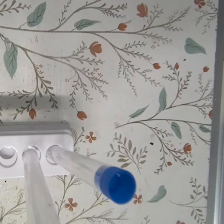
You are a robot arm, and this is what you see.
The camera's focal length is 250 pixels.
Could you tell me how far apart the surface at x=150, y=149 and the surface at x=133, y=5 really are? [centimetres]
16.4
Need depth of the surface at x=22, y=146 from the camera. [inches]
8.4
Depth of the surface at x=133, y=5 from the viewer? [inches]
12.3
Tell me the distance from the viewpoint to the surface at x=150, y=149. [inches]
12.8
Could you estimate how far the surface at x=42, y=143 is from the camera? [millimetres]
222
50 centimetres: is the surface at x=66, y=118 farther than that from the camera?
no
